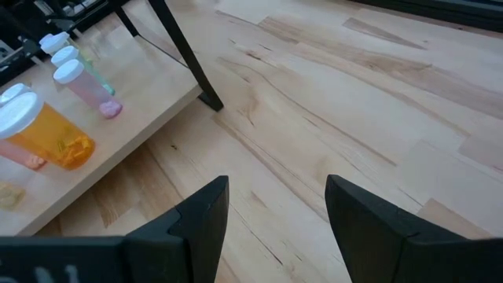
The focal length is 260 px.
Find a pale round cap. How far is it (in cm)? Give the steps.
Pixel: (67, 53)
Endpoints: (51, 62), (77, 49)
Span in pixels = sqrt((77 - 51)^2 + (62 - 49)^2) = 29 px
True span ≈ 2.9 cm
Depth = focal length * true span / span in pixels = 260 * 2.9 / 29 = 26.0 cm
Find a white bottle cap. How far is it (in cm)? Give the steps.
Pixel: (71, 70)
Endpoints: (56, 80), (80, 62)
Span in pixels = sqrt((80 - 56)^2 + (80 - 62)^2) = 30 px
True span ≈ 2.7 cm
Depth = focal length * true span / span in pixels = 260 * 2.7 / 30 = 23.4 cm
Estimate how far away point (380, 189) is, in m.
0.194
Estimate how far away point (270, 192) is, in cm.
22.0
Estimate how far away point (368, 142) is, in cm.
21.9
